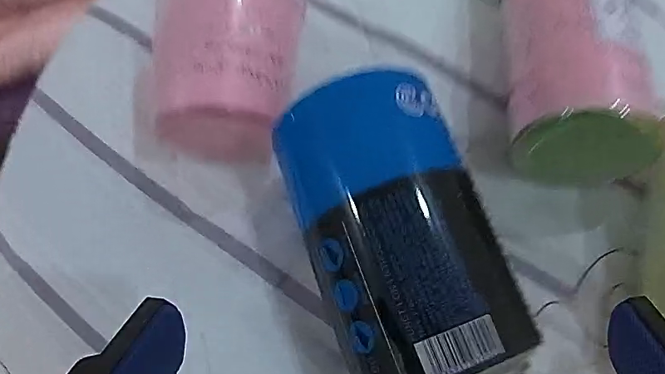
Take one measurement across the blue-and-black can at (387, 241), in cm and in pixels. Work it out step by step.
True span ≈ 5.8 cm
Opposite edges: (313, 273), (481, 202)
Apparent span = √((481 − 313)² + (273 − 202)²) = 182 px
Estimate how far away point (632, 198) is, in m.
0.226
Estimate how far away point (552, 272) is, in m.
0.207
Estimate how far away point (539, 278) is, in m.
0.205
